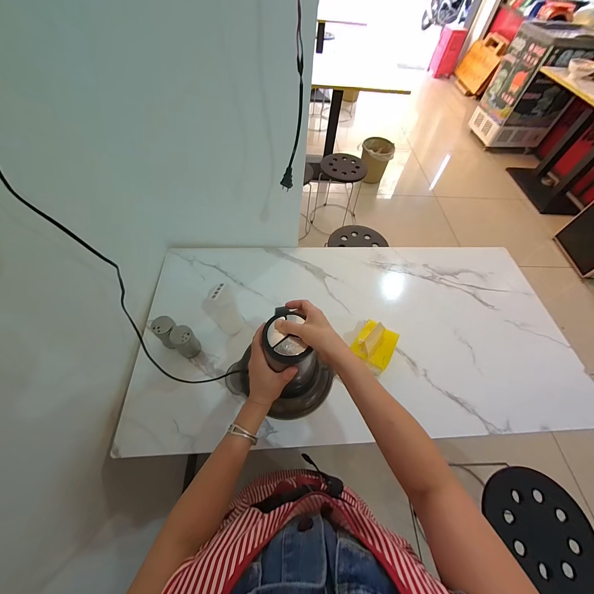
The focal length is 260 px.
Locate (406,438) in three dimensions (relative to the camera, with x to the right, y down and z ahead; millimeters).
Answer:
(135, 175, 326)

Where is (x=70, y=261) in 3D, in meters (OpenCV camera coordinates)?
(-0.409, -0.063, 0.477)

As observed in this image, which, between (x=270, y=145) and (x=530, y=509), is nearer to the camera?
(x=270, y=145)

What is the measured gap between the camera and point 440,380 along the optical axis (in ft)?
2.223

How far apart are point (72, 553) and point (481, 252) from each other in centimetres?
132.1

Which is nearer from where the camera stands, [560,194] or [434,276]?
[434,276]

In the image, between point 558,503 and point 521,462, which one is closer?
point 558,503

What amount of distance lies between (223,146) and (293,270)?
0.386 metres

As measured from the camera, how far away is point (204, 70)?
0.490 m

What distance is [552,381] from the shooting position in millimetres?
680

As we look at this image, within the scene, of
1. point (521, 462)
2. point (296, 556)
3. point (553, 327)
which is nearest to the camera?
point (296, 556)

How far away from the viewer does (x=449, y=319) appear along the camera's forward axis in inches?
30.58

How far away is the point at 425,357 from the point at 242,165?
687 millimetres

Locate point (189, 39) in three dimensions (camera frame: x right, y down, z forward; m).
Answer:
(-0.186, -0.446, 0.458)

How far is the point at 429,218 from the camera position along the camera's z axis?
207.3cm

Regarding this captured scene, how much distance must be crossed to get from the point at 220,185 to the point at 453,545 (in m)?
0.753

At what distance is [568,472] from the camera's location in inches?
46.09

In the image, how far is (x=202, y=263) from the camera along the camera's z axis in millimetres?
829

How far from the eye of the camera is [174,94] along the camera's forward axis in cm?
50.0

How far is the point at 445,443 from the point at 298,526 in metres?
1.239

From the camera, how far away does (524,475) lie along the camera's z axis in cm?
81.7

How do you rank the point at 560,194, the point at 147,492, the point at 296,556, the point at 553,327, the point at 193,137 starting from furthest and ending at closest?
the point at 560,194
the point at 553,327
the point at 147,492
the point at 193,137
the point at 296,556

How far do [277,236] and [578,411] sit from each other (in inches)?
35.05
